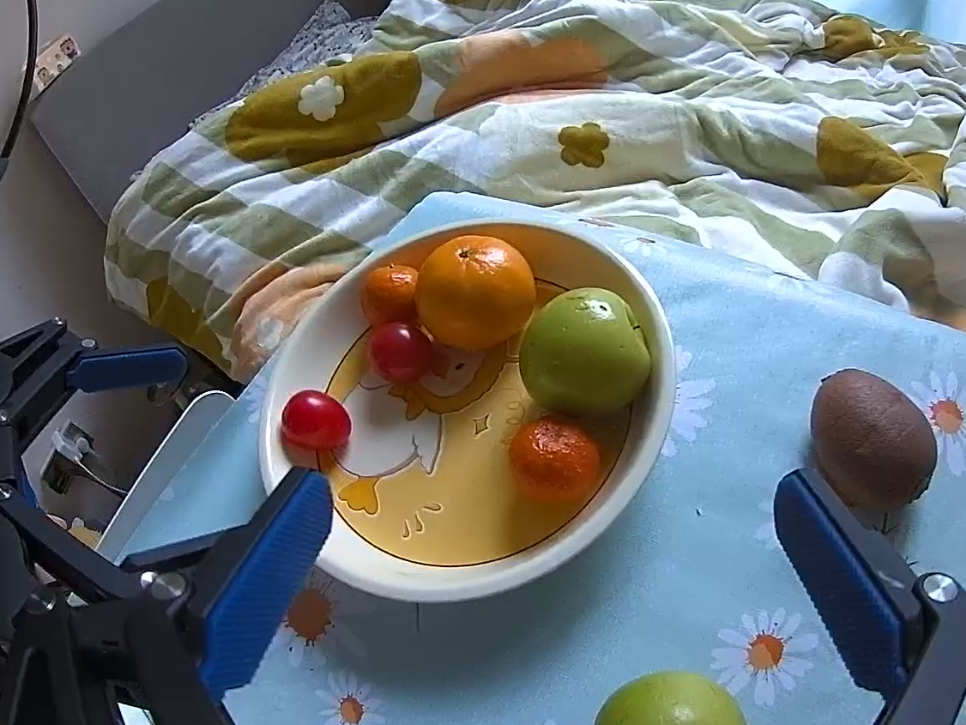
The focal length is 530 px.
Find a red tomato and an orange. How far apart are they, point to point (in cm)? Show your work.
Red tomato: pixel (316, 423), depth ≈ 23.0 cm
Orange: pixel (478, 292), depth ≈ 23.7 cm
Gap in the image plane ≈ 10.0 cm
Depth gap = 23.7 - 23.0 = 0.7 cm
Straight-line distance = sqrt(gap in the image plane^2 + depth gap^2) = sqrt(10.0^2 + 0.7^2) = 10.0 cm
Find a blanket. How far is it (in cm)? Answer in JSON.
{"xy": [907, 172], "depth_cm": 49.7}
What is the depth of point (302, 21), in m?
1.054
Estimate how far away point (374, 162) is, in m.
0.685
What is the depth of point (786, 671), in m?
0.153
